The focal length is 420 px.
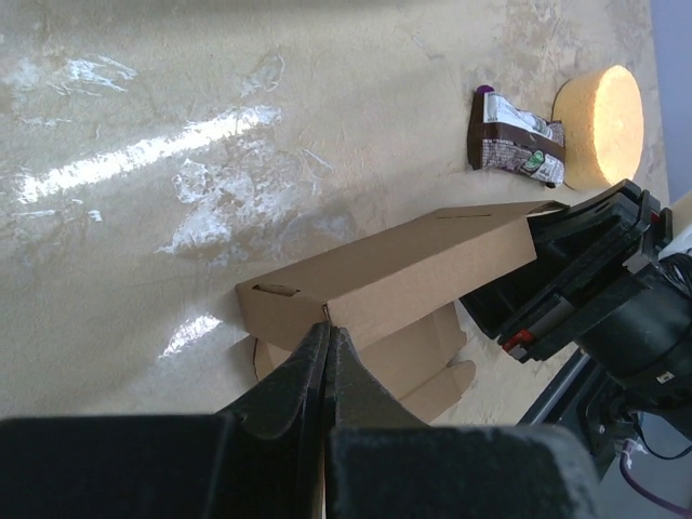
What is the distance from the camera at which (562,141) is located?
0.363 meters

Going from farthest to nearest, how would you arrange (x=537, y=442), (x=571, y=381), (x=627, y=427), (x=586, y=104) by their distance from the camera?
(x=627, y=427), (x=571, y=381), (x=586, y=104), (x=537, y=442)

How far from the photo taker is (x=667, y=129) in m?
0.551

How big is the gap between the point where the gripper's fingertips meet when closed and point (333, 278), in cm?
3.4

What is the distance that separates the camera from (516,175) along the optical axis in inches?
13.84

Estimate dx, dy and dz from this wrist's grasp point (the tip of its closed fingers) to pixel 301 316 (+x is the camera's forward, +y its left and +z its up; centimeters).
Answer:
(1.5, 1.2, 0.4)

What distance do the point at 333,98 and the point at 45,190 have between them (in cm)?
14.8

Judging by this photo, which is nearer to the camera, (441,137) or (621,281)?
(621,281)

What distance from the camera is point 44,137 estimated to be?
0.161m

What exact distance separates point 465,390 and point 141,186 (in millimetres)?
255

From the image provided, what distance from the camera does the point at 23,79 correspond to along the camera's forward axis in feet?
0.512

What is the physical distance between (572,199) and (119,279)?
1.306ft

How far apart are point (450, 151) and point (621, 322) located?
0.517 ft

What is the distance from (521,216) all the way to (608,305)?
0.057m

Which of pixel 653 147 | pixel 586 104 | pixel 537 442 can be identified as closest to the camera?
pixel 537 442

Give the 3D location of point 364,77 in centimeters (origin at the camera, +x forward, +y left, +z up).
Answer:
(25.1, -0.7, 11.1)

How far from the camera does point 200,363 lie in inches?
7.94

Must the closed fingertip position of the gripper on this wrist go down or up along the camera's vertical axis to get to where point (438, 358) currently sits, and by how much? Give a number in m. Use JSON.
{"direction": "down", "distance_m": 0.043}

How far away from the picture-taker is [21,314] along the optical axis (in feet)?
0.523

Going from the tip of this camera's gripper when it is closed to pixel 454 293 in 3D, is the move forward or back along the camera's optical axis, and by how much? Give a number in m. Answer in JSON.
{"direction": "forward", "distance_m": 0.033}

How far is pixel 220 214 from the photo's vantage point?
20.4 centimetres

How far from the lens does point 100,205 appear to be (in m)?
0.173

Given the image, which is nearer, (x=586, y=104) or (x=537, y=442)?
(x=537, y=442)

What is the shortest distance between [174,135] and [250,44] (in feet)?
0.202

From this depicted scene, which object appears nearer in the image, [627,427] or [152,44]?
[152,44]

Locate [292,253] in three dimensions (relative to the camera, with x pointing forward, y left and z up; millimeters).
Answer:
(229, 33, 5)

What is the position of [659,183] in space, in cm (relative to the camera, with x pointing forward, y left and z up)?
(54.9, -40.3, 10.5)
